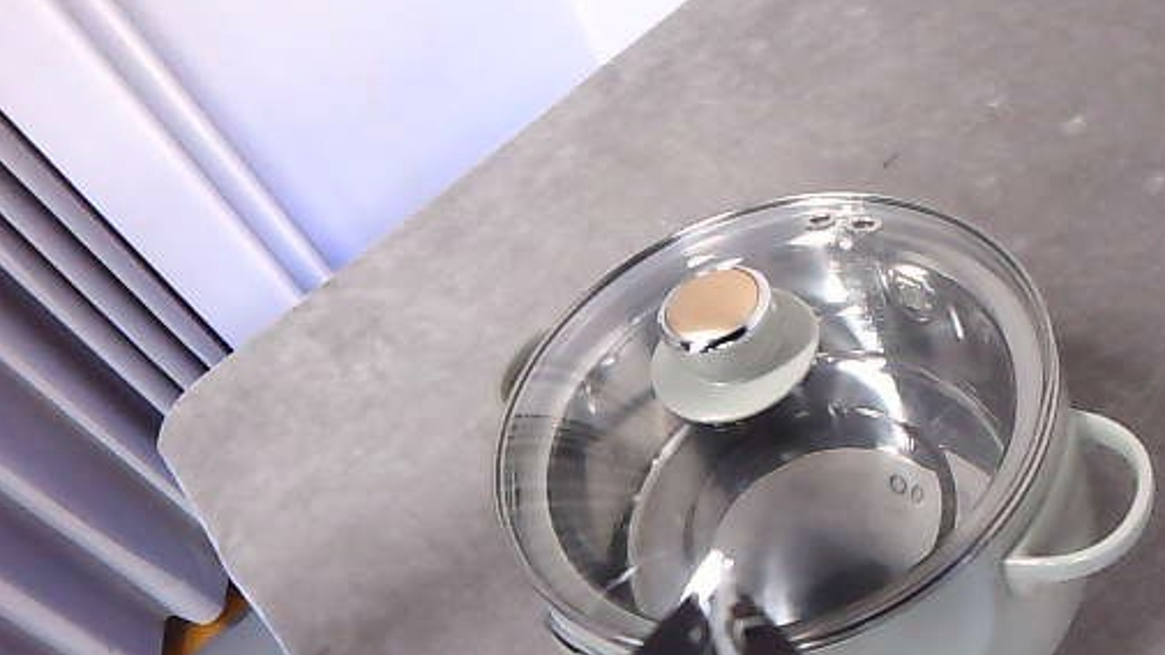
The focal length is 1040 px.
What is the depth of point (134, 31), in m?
1.223
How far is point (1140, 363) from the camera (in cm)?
54.0
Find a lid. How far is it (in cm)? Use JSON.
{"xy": [824, 430], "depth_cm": 54.3}
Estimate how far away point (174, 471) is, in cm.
74.7
